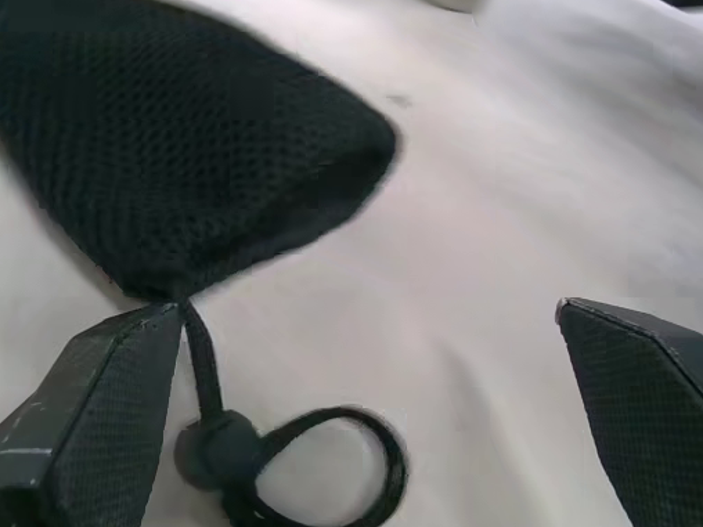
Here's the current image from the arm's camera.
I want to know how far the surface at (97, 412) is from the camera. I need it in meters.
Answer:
0.063 m
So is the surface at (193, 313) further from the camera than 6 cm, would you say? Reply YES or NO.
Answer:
YES
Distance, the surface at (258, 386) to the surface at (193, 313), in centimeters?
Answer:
2.0 cm
